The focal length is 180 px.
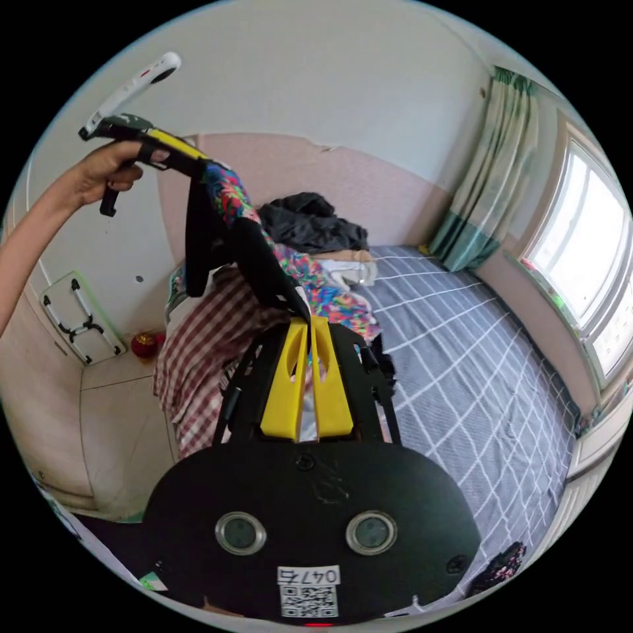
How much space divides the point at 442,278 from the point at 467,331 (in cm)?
44.9

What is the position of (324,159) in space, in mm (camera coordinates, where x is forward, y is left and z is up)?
(607, -23, 677)

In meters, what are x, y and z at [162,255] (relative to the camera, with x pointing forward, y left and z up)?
(0.610, 0.688, 0.282)

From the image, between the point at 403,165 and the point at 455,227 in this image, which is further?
the point at 455,227

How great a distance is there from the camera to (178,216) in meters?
0.537

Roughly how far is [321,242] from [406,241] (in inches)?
37.02

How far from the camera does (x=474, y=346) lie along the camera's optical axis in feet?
2.200

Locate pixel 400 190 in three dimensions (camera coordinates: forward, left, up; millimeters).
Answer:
(867, -481, 755)

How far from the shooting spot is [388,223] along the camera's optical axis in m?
1.034

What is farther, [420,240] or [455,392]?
[420,240]

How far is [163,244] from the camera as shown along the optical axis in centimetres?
57.9

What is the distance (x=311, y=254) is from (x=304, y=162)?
0.422 m

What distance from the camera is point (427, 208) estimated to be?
1040 mm

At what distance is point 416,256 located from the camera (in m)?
1.163

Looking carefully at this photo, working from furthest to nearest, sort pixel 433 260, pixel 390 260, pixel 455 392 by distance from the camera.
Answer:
pixel 433 260 > pixel 390 260 > pixel 455 392

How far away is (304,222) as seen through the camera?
676mm

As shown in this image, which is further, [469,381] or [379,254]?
[379,254]

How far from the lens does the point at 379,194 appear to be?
2.777 feet

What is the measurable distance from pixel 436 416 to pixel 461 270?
130.7 centimetres

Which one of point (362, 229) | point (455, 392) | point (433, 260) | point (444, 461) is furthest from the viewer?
point (433, 260)

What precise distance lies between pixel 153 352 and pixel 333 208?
1.204 meters

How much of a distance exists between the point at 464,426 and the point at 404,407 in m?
0.256

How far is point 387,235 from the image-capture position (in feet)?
3.623
